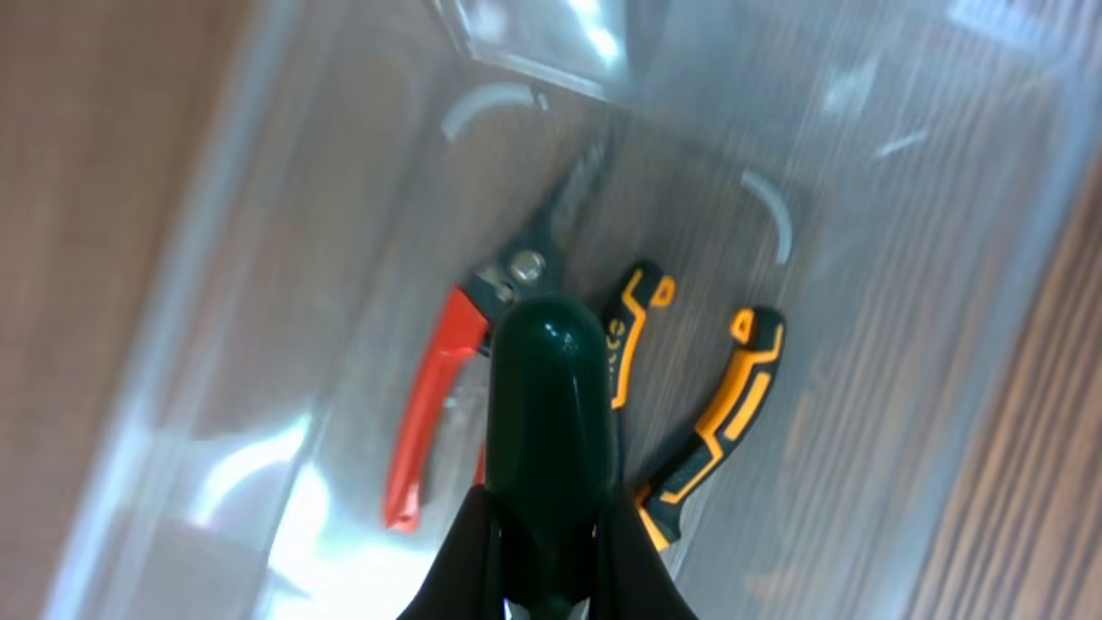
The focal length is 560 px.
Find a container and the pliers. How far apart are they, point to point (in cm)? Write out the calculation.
Container: pixel (858, 145), depth ≈ 22.4 cm
Pliers: pixel (519, 274), depth ≈ 22.0 cm
Offset in the image plane ≈ 14.6 cm
Depth offset = 22.4 − 22.0 = 0.4 cm
Straight-line distance = √(offset in the image plane² + depth offset²) = √(14.6² + 0.4²) = 14.6 cm
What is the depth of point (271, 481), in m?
0.240
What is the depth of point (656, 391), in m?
0.230
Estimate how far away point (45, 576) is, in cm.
24.7
